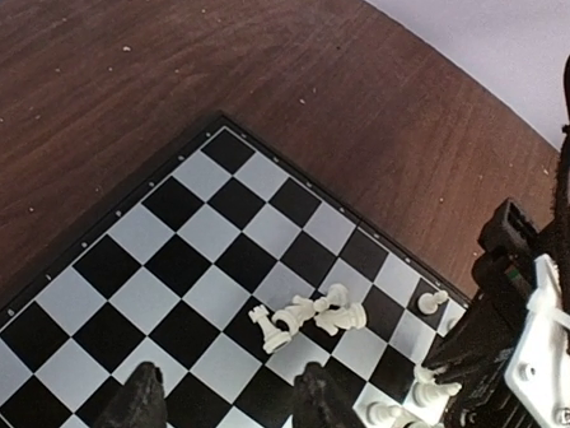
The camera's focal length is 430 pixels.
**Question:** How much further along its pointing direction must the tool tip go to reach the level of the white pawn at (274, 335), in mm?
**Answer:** 109

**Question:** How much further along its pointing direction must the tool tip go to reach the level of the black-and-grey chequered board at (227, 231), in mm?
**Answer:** 176

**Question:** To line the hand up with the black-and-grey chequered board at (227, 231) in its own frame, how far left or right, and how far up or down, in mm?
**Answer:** 2 to the left; 74 down

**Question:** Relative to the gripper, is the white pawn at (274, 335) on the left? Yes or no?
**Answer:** no

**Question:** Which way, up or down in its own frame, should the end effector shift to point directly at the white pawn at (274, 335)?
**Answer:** down

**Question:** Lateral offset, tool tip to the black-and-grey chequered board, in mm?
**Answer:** 2 to the left

